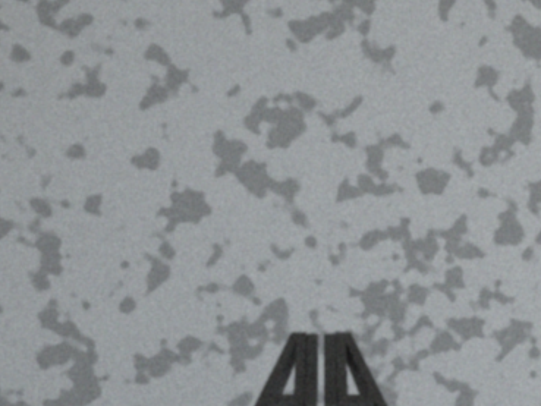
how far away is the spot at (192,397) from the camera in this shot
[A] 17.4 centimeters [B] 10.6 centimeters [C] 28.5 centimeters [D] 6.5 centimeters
[A]
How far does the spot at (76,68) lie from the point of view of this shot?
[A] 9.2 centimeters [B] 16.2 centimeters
[B]
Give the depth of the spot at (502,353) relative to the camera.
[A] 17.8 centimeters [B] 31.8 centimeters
[A]
